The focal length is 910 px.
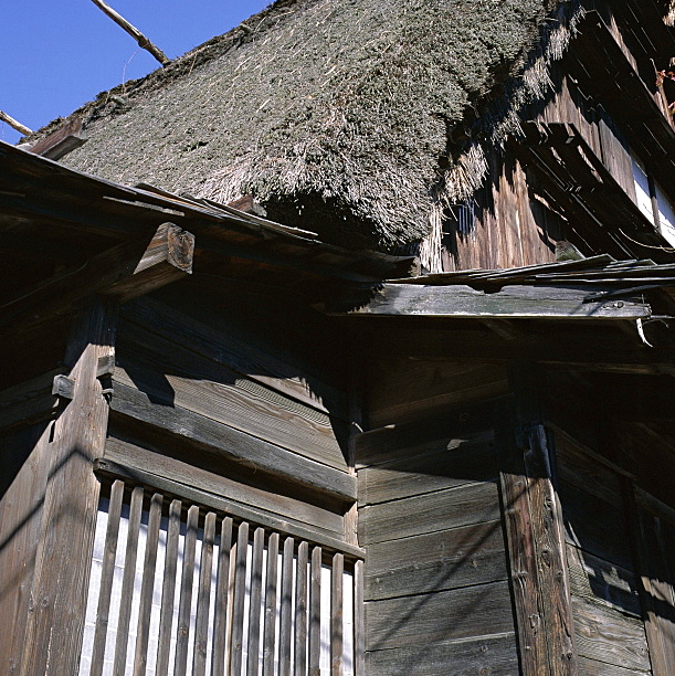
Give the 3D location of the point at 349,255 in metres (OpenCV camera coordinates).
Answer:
(0.05, -0.33, 3.65)

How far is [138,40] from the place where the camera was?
10051mm

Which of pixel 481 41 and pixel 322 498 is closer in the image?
pixel 322 498

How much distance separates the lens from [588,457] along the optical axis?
404 centimetres

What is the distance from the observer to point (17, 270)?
3.45 meters

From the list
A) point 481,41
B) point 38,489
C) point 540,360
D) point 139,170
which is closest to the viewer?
point 38,489

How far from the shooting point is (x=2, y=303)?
11.5 feet

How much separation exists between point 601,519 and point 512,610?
30.3 inches

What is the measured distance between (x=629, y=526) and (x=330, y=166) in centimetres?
212

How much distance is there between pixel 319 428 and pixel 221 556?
82cm

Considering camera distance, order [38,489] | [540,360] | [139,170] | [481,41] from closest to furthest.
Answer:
[38,489] → [540,360] → [481,41] → [139,170]

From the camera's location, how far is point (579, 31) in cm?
641

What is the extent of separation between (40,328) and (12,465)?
0.51 metres

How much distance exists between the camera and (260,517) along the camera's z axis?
11.7 ft

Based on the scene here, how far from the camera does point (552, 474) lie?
364cm

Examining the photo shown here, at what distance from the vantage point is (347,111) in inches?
153

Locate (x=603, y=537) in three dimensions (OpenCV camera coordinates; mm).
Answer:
(1146, 854, 3953)

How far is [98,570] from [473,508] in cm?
149

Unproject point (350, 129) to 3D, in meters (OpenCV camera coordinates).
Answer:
(0.06, -0.88, 3.81)

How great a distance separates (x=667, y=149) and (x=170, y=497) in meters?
6.46

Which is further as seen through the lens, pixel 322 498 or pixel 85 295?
pixel 322 498

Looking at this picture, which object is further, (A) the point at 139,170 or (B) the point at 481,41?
(A) the point at 139,170

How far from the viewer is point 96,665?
9.40 feet
